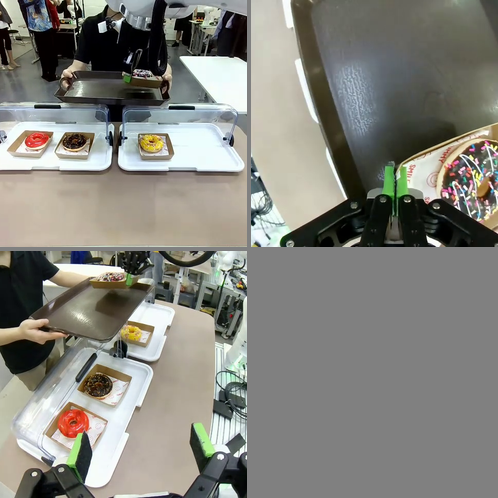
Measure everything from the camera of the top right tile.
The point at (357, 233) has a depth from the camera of 0.098 meters.
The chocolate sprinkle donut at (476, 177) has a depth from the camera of 0.154 meters.
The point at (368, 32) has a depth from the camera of 0.210 meters.
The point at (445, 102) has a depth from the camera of 0.220 meters.
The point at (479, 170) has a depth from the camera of 0.155 meters.
